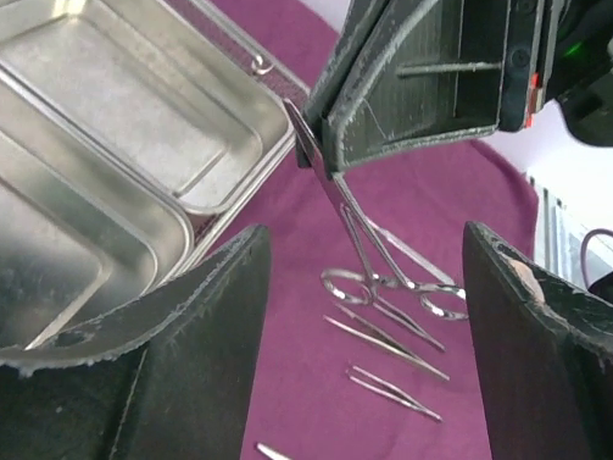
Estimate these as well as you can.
What advance is still needed to bring the fingertips level with the tray located at (x=9, y=237)? Roughly is fine. Reply in plain English. -> That'd be 9 centimetres.
How far should the hand move laterally to line up with the tray located at (x=9, y=237)? Roughly is fine. Reply in plain English. -> Close to 22 centimetres left.
